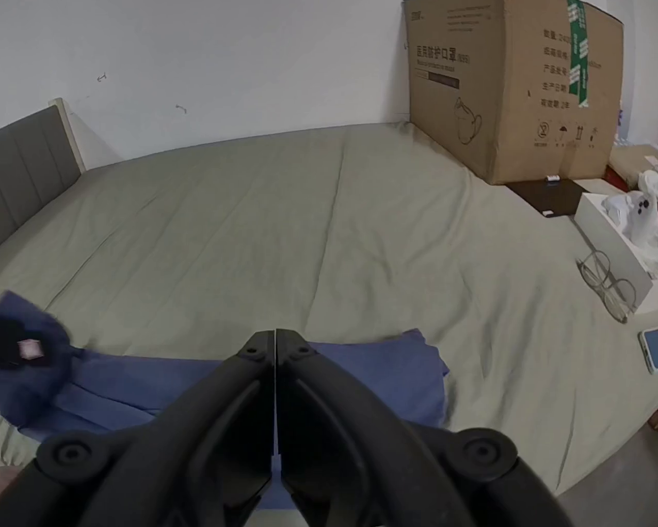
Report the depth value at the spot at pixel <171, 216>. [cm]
around 59.4 cm

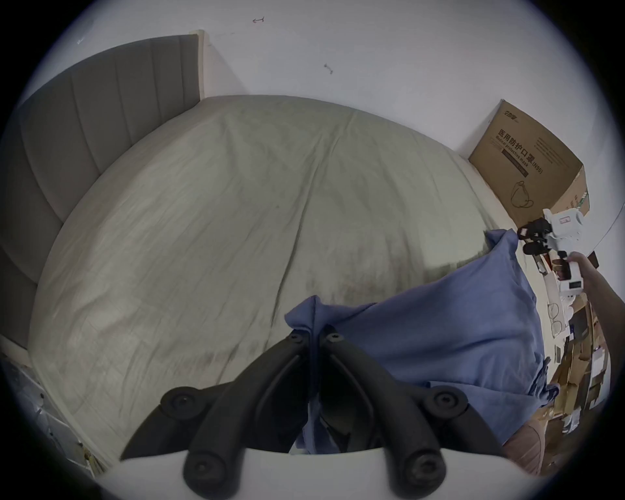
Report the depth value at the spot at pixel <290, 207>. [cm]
around 24.4 cm

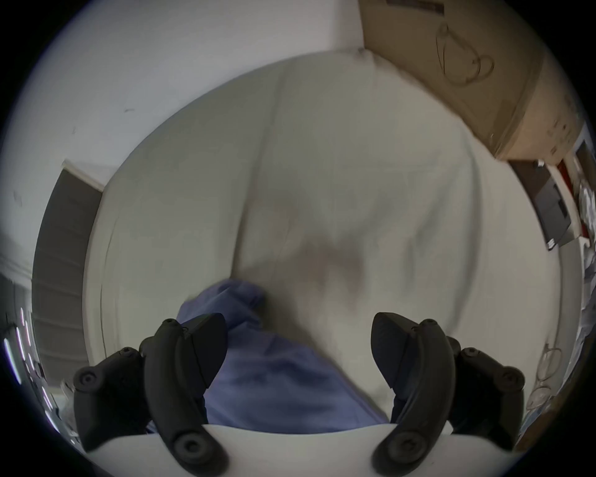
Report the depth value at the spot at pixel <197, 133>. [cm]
around 27.7 cm

